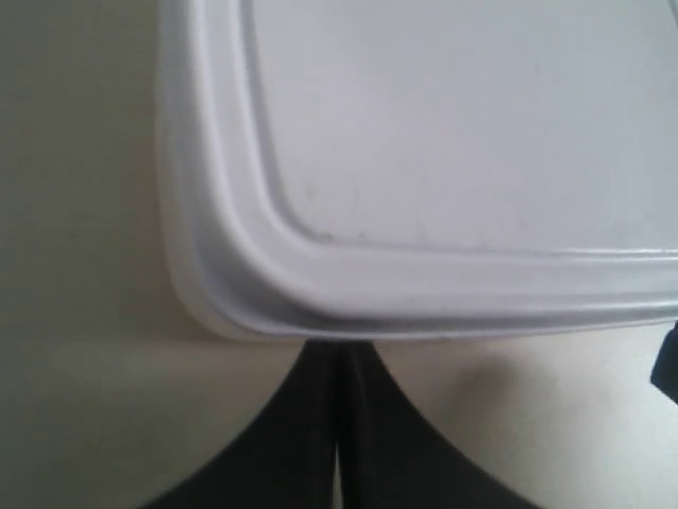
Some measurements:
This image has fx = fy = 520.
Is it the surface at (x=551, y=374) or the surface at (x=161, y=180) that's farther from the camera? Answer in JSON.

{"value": "surface at (x=551, y=374)"}

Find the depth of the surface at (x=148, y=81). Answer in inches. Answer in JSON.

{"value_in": 6.4}

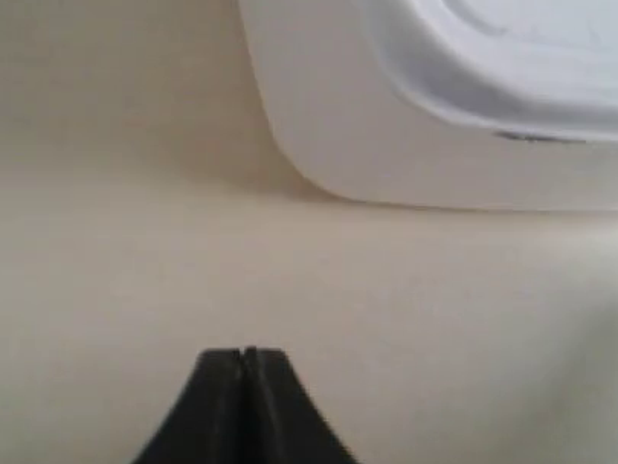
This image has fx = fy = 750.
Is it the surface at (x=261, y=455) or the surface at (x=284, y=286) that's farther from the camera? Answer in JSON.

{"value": "surface at (x=284, y=286)"}

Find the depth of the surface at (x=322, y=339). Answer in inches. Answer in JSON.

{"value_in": 6.7}

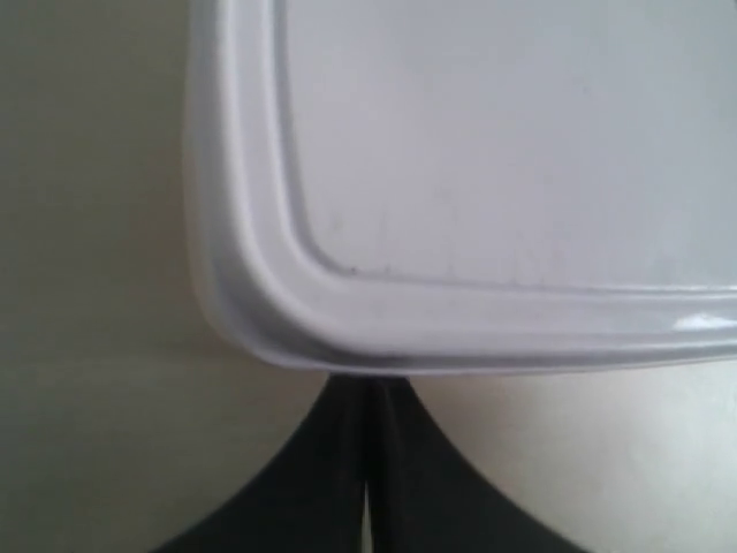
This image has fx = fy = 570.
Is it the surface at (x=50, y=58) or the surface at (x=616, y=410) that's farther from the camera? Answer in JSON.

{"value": "surface at (x=616, y=410)"}

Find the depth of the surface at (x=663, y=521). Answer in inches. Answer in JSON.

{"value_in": 7.8}

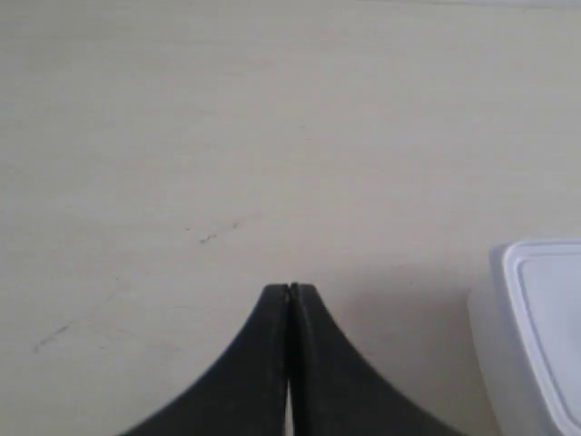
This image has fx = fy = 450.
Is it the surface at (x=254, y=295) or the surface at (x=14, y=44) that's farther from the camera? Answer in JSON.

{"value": "surface at (x=14, y=44)"}

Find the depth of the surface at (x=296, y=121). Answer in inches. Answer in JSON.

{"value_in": 17.2}

